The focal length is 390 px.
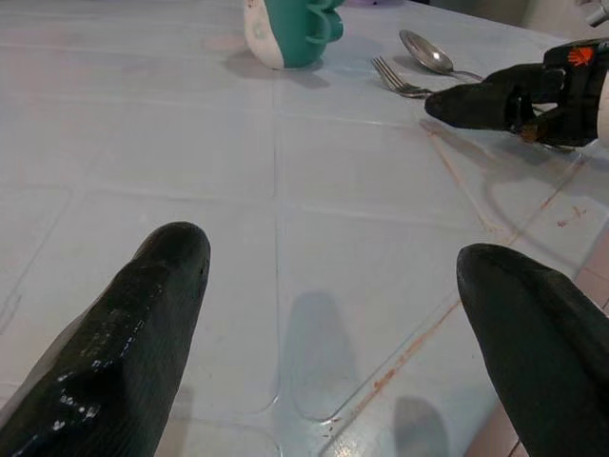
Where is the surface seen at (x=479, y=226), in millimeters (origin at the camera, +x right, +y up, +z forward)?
(91, 2, 206)

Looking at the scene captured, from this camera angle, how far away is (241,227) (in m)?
0.193

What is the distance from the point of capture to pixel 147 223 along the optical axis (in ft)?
0.628

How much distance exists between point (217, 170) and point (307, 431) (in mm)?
151

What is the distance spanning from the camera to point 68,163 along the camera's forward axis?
226 millimetres

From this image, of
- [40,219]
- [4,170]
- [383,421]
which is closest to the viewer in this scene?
[383,421]

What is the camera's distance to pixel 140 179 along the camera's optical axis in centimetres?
21.7

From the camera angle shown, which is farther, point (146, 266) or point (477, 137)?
point (477, 137)

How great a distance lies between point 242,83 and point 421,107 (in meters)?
0.145

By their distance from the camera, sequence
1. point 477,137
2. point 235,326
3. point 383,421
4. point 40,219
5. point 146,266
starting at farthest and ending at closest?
1. point 477,137
2. point 40,219
3. point 235,326
4. point 383,421
5. point 146,266

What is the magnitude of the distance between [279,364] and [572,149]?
10.00 inches

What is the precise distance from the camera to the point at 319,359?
144mm

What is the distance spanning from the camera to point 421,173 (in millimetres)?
238

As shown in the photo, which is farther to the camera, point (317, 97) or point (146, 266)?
point (317, 97)

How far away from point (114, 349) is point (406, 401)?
0.355 ft

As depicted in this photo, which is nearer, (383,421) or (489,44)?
(383,421)

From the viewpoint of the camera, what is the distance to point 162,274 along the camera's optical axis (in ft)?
0.239

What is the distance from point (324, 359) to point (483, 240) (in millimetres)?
108

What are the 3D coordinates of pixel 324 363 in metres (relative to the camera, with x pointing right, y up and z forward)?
(0.006, -0.050, 0.143)

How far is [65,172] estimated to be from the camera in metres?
0.219

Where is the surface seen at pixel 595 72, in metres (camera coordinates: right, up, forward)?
(0.162, 0.088, 0.217)

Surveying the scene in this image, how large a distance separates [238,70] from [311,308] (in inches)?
9.92

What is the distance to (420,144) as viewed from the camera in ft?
0.862
